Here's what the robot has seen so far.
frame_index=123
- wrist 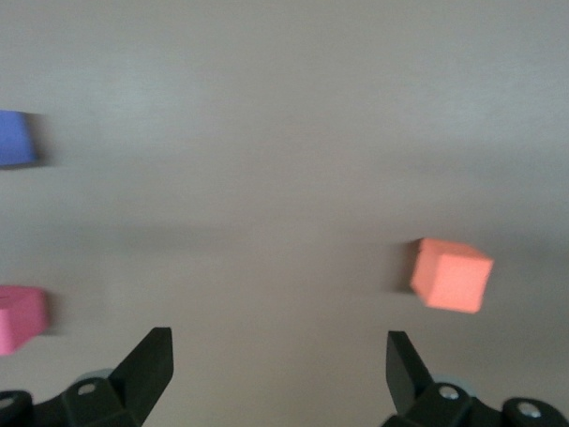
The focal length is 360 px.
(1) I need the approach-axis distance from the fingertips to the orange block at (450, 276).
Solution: About 23.2 centimeters
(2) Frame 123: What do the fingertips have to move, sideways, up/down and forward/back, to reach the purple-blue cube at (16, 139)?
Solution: Left 32.0 centimeters, up 12.5 centimeters, forward 26.2 centimeters
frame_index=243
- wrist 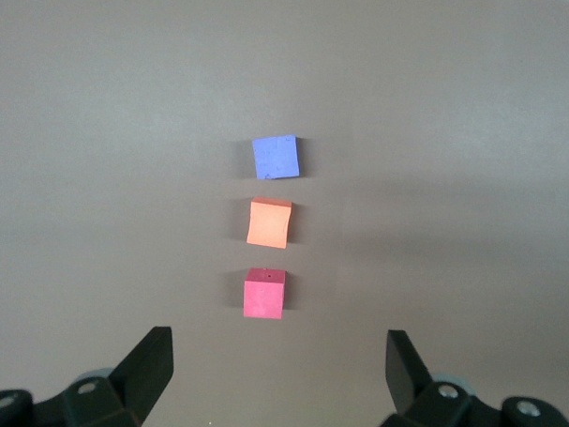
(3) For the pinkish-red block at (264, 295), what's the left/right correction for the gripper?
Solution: Left 4.9 centimeters
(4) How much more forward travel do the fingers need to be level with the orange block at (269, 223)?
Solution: About 38.2 centimeters
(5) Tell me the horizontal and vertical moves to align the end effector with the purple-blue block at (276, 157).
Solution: Left 2.8 centimeters, up 11.1 centimeters
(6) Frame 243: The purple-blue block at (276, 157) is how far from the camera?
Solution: About 52.2 centimeters
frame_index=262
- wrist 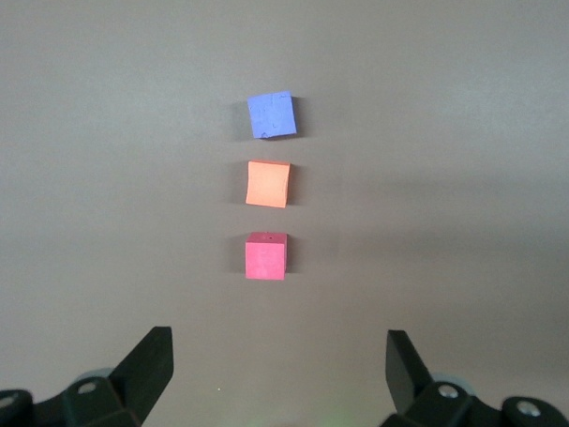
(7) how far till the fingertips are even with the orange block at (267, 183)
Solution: About 38.2 centimeters
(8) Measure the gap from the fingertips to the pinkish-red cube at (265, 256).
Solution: About 39.6 centimeters
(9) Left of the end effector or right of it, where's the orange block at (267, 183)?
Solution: Left
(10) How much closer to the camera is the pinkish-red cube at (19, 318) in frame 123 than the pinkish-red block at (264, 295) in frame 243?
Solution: 12.3 centimeters
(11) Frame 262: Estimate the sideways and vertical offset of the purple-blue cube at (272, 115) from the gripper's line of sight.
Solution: Left 3.4 centimeters, up 17.0 centimeters
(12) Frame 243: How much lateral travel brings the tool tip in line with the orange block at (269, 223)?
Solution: Left 4.0 centimeters
